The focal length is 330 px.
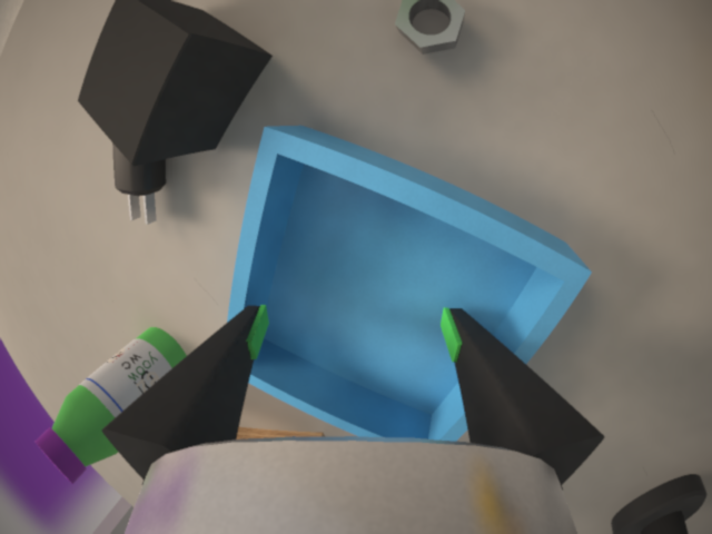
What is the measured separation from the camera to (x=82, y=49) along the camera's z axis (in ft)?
0.396

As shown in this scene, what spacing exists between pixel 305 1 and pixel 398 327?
13.2 centimetres

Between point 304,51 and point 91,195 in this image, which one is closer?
point 304,51

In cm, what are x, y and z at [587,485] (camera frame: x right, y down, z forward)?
(15.4, 14.5, 14.8)

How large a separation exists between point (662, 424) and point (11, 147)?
1.808 ft

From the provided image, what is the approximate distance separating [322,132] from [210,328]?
12.1 centimetres

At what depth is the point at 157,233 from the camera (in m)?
0.153

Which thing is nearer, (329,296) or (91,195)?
(329,296)

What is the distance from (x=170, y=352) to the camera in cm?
17.7

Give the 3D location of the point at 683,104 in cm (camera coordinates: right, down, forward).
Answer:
(11.9, -5.9, 6.7)

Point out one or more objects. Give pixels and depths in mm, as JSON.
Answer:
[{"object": "nut", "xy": [435, 40], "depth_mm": 81}, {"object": "charger", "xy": [139, 184], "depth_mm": 120}, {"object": "block", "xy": [167, 79], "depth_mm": 71}, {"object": "bottle", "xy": [106, 402], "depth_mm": 129}, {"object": "tray", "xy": [383, 283], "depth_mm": 126}]

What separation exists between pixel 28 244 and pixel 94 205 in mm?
180

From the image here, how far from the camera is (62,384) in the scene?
348 millimetres

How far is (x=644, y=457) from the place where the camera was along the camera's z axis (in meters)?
0.128

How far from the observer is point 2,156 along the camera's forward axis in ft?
0.623

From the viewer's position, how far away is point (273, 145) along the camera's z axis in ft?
0.298

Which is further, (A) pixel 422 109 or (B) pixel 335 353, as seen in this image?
(B) pixel 335 353

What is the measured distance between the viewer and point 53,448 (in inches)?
3.77
